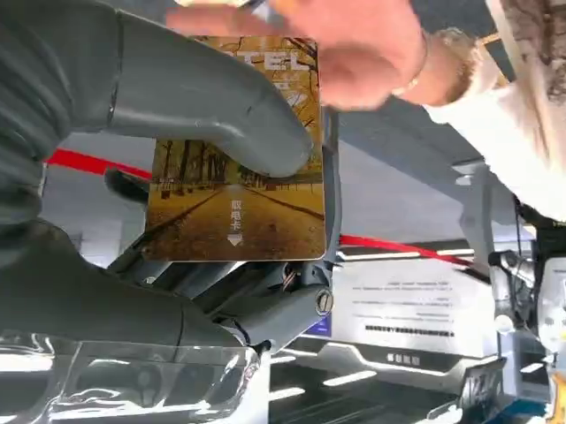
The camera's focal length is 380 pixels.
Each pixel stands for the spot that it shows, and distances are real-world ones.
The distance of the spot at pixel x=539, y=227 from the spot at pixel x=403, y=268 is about 217 in.
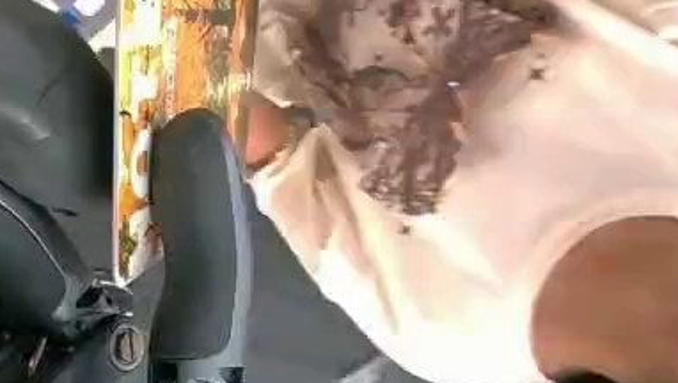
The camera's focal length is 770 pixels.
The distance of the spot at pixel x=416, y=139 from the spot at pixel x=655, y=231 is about 8 in.
